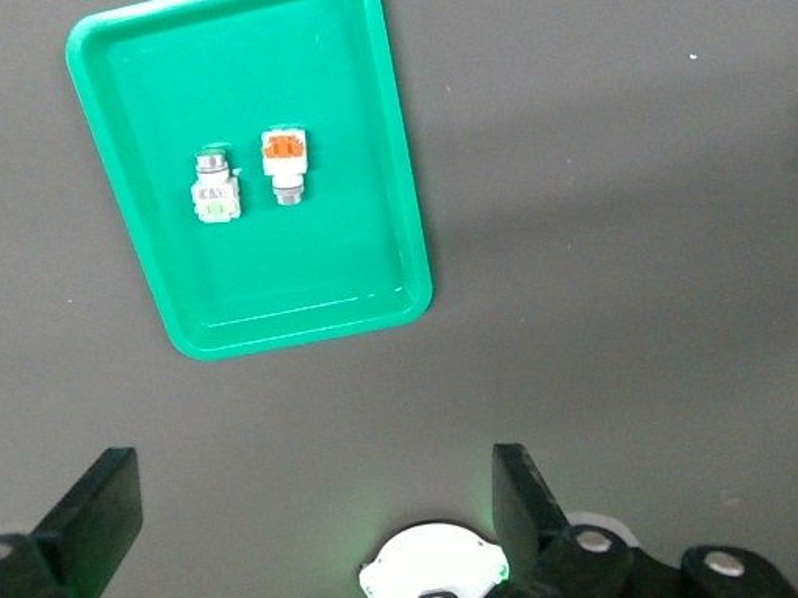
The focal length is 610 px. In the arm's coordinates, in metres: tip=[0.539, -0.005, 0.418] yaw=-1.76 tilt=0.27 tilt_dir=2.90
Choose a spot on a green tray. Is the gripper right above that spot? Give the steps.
Green tray: at (215, 66)
Going straight down, the gripper lands at: (349, 164)
Gap right in the image: about -0.115 m
Gap up in the image: about 0.089 m
Image right, in the arm's axes = (cos(yaw), sin(yaw)) = (cos(-1.76), sin(-1.76)) = (-0.188, -0.982)
Image up, in the arm's axes = (-sin(yaw), cos(yaw)) = (0.982, -0.188)
Move = gap right * image right + gap up * image up = -0.115 * (-0.188, -0.982) + 0.089 * (0.982, -0.188) = (0.109, 0.096) m
New position = tip + move = (0.539, -0.005) + (0.109, 0.096) = (0.648, 0.091) m
Length of the move = sqrt(0.109^2 + 0.096^2) = 0.145 m
Lined up (within 0.02 m)? 0.145 >= 0.02, so no
